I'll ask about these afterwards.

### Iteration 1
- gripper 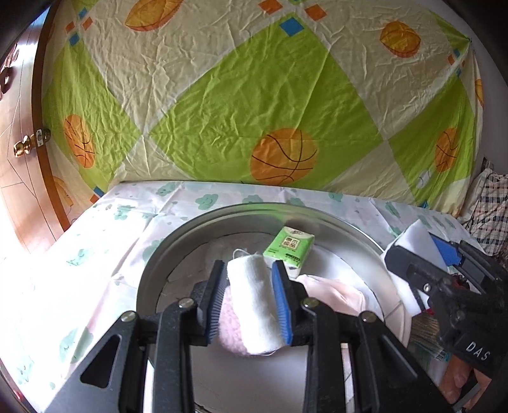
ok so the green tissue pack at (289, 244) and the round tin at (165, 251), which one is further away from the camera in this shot green tissue pack
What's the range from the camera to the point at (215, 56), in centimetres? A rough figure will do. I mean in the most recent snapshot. 27

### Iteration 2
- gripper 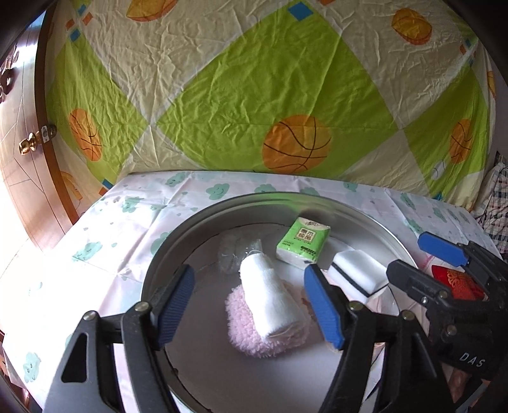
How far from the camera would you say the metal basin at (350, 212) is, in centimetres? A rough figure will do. 23
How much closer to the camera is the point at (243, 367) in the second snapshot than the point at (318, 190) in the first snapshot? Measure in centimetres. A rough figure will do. 32
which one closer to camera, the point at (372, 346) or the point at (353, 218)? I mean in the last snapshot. point at (372, 346)
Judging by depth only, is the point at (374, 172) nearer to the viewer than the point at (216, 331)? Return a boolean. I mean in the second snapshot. false
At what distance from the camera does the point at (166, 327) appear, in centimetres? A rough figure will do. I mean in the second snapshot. 7
